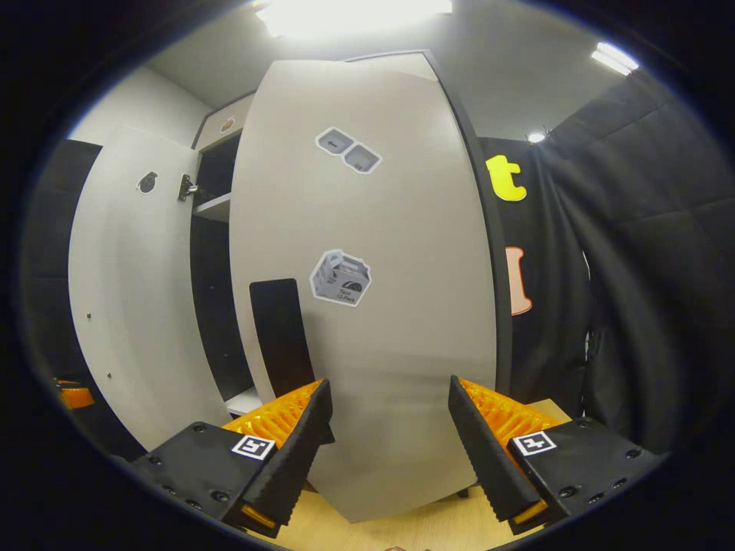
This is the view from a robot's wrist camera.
**What's the difference between how far the surface at (552,311) is and how far the surface at (396,197) is from the camera (centimetres)?**
55.4 centimetres

**Work out how far the surface at (377,136) is from the camera's viewpoint. Use centimetres.**
26.0 centimetres

**How far does the camera sit from the surface at (494,347) (centimetres)?**
24.2 centimetres

**Along the viewing direction, how far away is the surface at (526,166) (centimetres)?**
92.0 centimetres

**What's the spatial distance between the surface at (526,166) and the surface at (547,241) (centimetres)?**
45.8 centimetres

**What distance is the surface at (547,241) from the camera at (centimetres)?**
86.0 centimetres

**Along the viewing direction, how far away is the surface at (510,209) (centimetres)?**
90.8 centimetres

